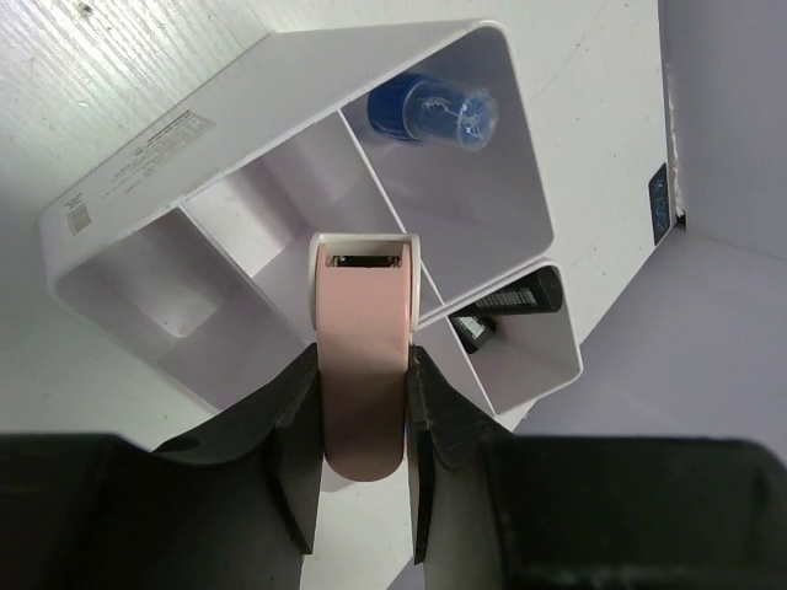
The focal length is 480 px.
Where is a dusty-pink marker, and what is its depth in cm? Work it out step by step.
Position in the image: (360, 306)
Opposite edges: (360, 481), (365, 235)
Size in the image = √((365 - 360)² + (481 - 235)²) = 246 px
True size ≈ 6.5 cm
Depth = focal length × true size / size in the image = 480 × 6.5 / 246 = 12.7 cm
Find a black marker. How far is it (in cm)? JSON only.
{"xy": [517, 295], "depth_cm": 21.0}
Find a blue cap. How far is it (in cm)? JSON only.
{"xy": [431, 111], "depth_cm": 14.3}
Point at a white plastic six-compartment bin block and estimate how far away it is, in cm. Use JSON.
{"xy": [283, 85], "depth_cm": 16.6}
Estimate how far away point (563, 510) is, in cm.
3.1
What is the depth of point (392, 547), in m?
0.48
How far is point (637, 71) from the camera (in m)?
0.42
